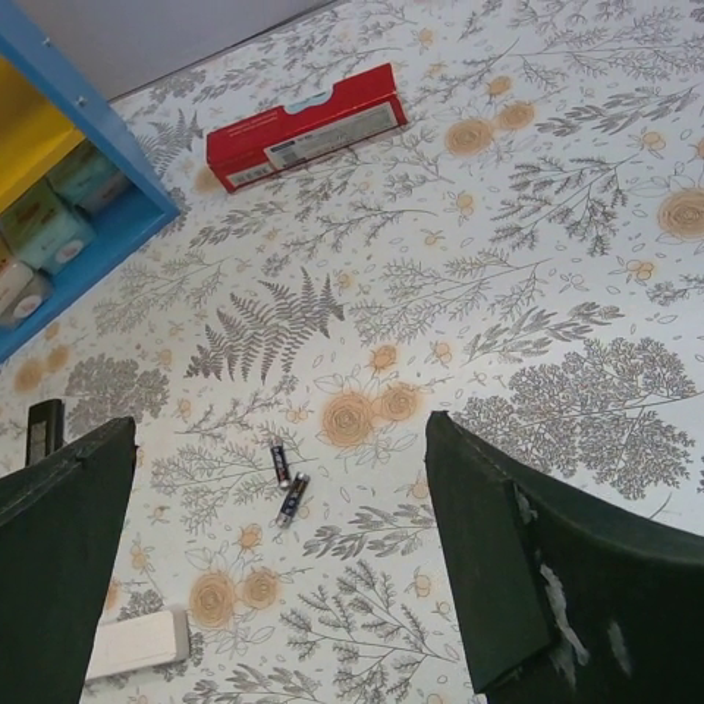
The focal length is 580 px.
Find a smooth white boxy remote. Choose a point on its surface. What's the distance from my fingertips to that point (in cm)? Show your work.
Where the fingertips would meet: at (279, 432), depth ≈ 14.9 cm
Smooth white boxy remote: at (156, 638), depth ≈ 42.3 cm
Forward = object depth − fingertip depth = 42.3 − 14.9 = 27.4 cm
Right of the fingertips ≈ -9.4 cm
Down from the fingertips ≈ 18.8 cm
Straight-line distance = √(forward² + right² + down²) = √(27.4² + (-9.4)² + 18.8²) = 34.5 cm
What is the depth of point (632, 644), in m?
0.062
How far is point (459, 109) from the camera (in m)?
0.506
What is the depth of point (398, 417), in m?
0.429
